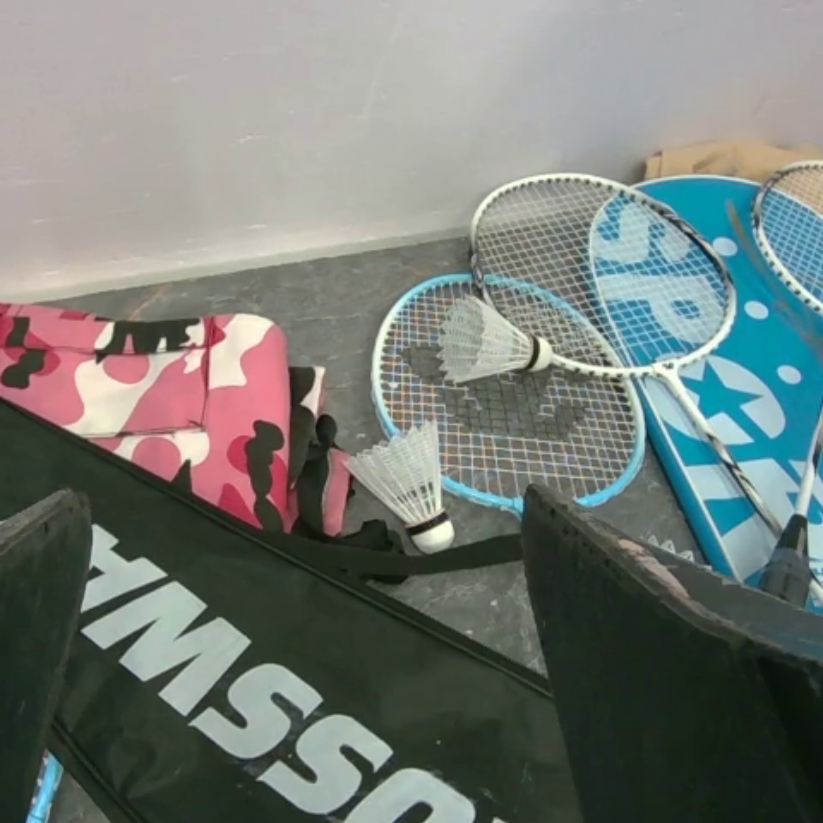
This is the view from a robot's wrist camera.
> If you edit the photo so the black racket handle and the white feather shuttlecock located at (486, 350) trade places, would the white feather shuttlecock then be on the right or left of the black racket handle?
Right.
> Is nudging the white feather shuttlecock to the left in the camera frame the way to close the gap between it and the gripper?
Yes.
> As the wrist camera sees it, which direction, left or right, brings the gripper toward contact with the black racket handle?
Right.
